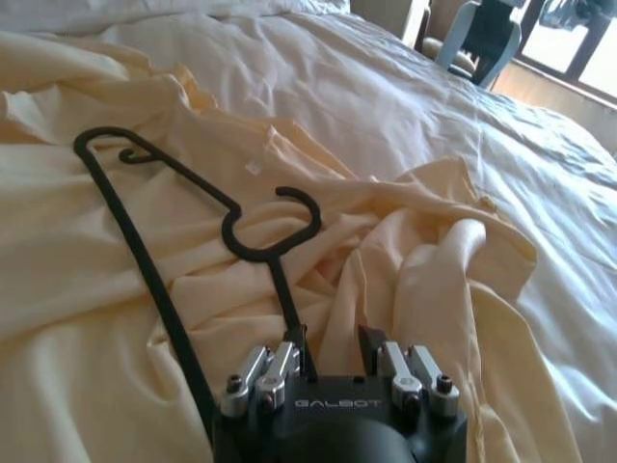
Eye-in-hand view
Input: Does the camera see the point at (187,363) at a greater distance than the point at (360,232)?
Options: Yes | No
Output: No
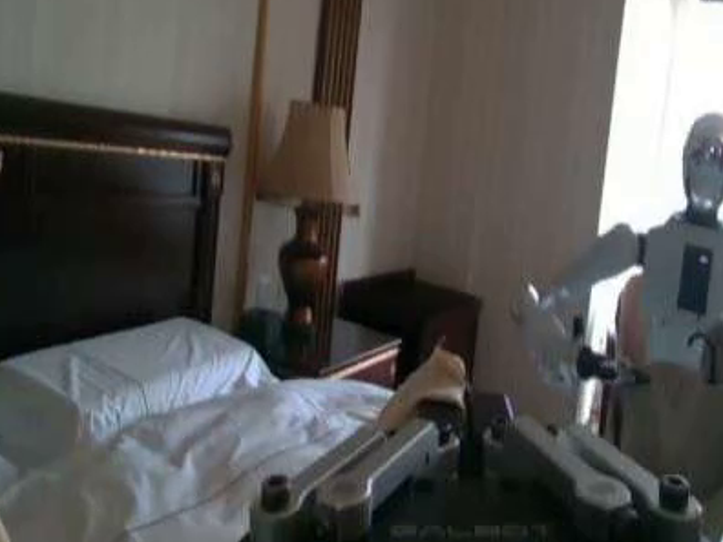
Input: Does the camera see the point at (433,79) at a greater distance than the point at (707,214)?
Options: No | Yes
Output: Yes
